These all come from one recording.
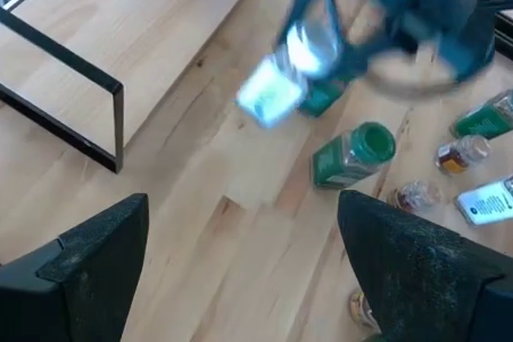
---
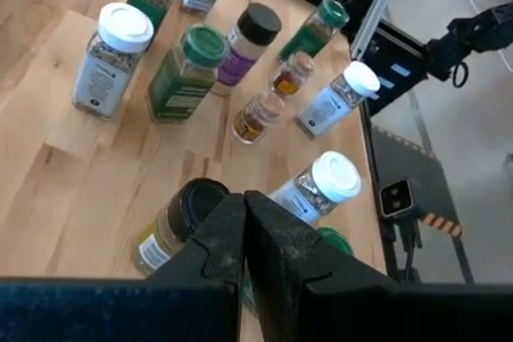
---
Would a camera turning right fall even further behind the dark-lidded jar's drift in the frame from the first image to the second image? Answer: yes
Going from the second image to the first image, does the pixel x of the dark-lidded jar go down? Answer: no
